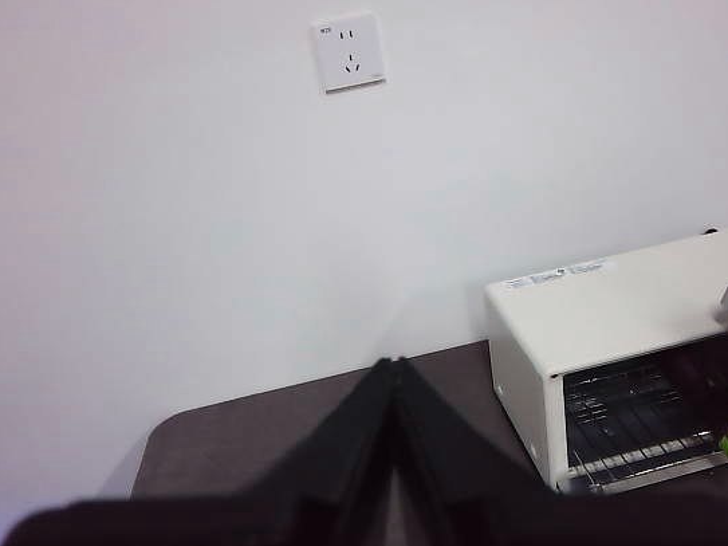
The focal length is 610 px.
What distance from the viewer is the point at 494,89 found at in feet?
2.857

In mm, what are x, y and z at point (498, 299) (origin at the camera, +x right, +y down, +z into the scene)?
(171, 34, 771)

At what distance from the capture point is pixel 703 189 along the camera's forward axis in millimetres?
987

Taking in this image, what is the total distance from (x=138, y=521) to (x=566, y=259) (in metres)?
1.023

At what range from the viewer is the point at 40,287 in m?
0.909

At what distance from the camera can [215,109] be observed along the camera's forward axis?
0.836 m

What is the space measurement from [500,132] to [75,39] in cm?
58.6

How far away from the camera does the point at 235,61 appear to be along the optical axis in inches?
32.00

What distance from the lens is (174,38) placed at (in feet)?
2.602

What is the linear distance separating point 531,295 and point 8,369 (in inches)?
30.71

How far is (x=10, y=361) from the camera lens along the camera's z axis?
0.949 meters

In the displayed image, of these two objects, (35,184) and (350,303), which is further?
(350,303)

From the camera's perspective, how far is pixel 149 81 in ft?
2.662

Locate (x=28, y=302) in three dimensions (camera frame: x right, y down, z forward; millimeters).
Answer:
(-486, 42, 915)

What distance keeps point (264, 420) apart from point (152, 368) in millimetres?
197

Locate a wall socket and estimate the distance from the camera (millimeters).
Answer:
[349, 52], 824 millimeters

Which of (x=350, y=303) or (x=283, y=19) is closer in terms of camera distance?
(x=283, y=19)
